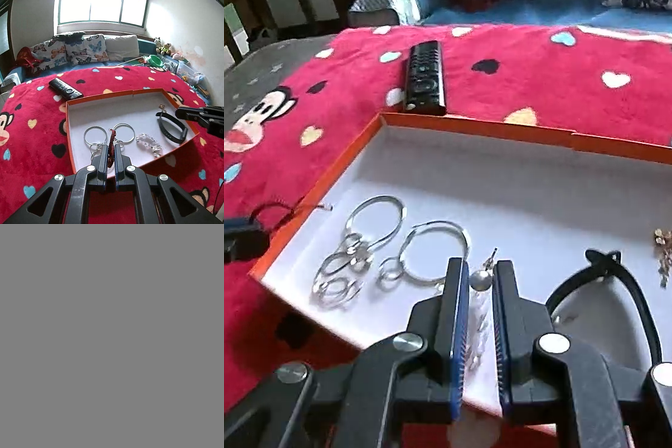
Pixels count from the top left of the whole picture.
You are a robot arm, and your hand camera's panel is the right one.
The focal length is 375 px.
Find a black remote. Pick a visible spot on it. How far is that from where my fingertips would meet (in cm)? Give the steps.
Where the fingertips would meet: pixel (479, 274), depth ≈ 12.9 cm
Black remote: pixel (424, 77), depth ≈ 39.5 cm
Ahead = object depth − fingertip depth = 39.5 − 12.9 = 26.6 cm
Right of the fingertips ≈ -5.8 cm
Down from the fingertips ≈ -13.9 cm
Distance = √(ahead² + right² + down²) = √(26.6² + (-5.8)² + (-13.9)²) = 30.6 cm
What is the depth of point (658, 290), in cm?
19.3
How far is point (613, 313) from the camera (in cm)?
19.1
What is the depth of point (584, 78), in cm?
36.4
